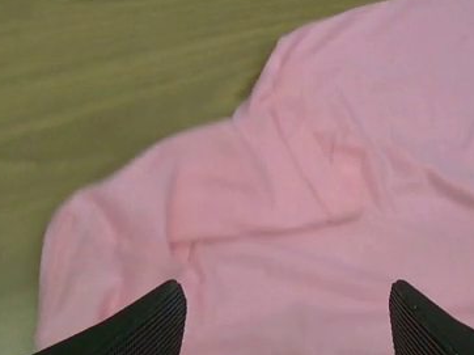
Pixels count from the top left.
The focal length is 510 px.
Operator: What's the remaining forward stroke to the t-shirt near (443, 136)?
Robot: 24.3 cm
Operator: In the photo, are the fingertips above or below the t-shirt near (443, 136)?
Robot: below
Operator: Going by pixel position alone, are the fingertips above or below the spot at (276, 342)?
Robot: above
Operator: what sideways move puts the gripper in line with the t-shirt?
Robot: right 12.0 cm
